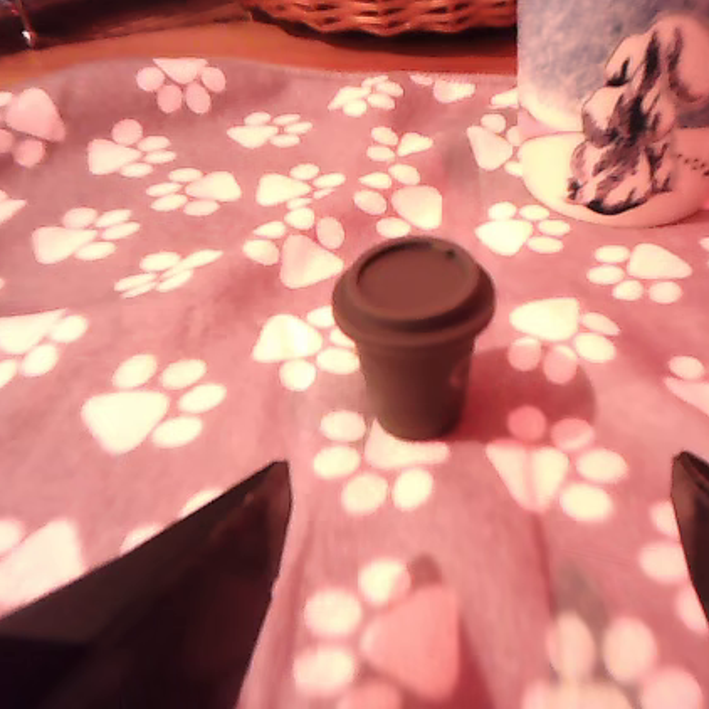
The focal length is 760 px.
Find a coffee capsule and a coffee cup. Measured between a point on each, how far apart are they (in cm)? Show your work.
Coffee capsule: at (414, 331), depth ≈ 15.6 cm
Coffee cup: at (652, 63), depth ≈ 21.9 cm
Difference across the image ≈ 10.0 cm
Depth difference = 21.9 − 15.6 = 6.3 cm
Total distance = √(difference across the image² + depth difference²) = √(10.0² + 6.3²) = 11.8 cm
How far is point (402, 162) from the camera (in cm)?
28.7
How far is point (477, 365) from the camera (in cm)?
20.4
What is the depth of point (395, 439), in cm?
18.3
